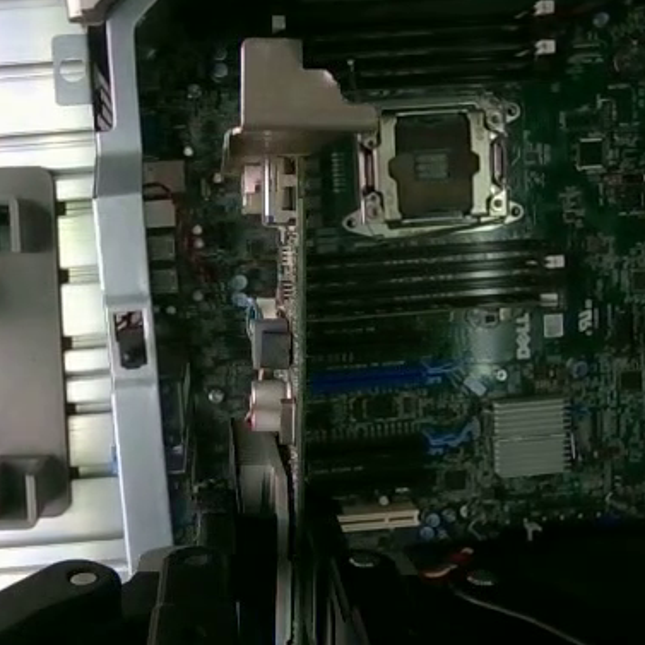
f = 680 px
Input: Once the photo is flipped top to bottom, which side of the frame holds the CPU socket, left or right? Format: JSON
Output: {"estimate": "right"}
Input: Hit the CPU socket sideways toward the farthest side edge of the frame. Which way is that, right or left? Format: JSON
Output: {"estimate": "left"}
